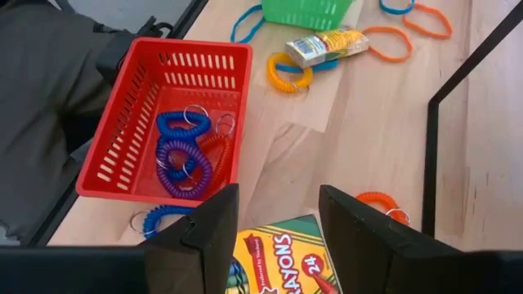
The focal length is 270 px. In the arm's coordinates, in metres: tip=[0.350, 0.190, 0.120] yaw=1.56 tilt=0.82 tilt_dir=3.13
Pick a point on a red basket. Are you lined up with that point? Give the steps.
Red basket: pixel (178, 73)
Going straight down, the gripper lands at: (274, 233)
Offset right in the image ≈ -0.096 m
Offset up in the image ≈ 0.161 m
Image right, in the arm's axes = (cos(yaw), sin(yaw)) = (cos(1.56), sin(1.56)) = (0.011, 1.000)
Image up, in the arm's axes = (-sin(yaw), cos(yaw)) = (-1.000, 0.011)
Move = offset right × image right + offset up × image up = -0.096 × (0.011, 1.000) + 0.161 × (-1.000, 0.011) = (-0.162, -0.094) m
New position = tip + move = (0.350, 0.190) + (-0.162, -0.094) = (0.188, 0.096) m
Distance to move = √((-0.162)² + (-0.094)²) = 0.187 m
Lined up (within 0.02 m)? 0.187 ≥ 0.02, so no
